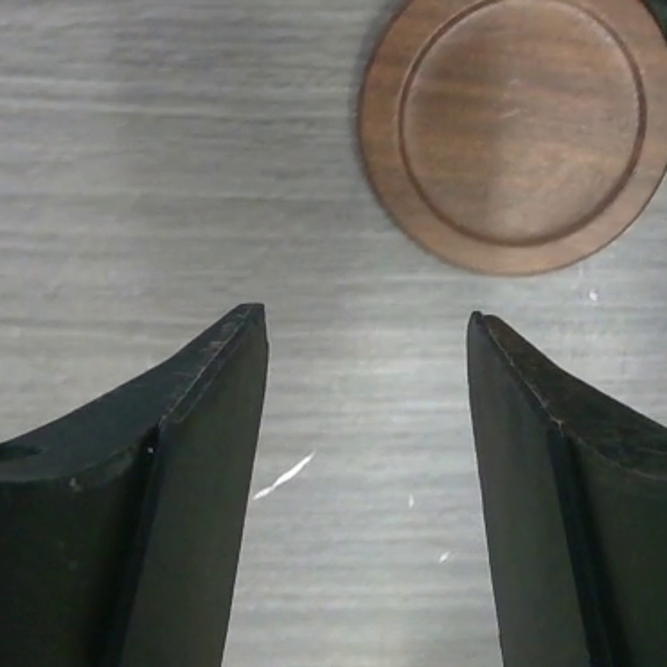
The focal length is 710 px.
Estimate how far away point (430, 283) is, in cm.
21.1
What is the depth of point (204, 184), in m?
0.201
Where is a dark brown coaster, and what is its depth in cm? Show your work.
Pixel: (520, 105)
Edge pixels: (385, 36), (653, 190)
Span in pixels = √((653 - 385)² + (190 - 36)²) = 309 px
True span ≈ 8.7 cm
Distance from the camera = focal length × true span / span in pixels = 710 × 8.7 / 309 = 20.0 cm
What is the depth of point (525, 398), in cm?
9.5
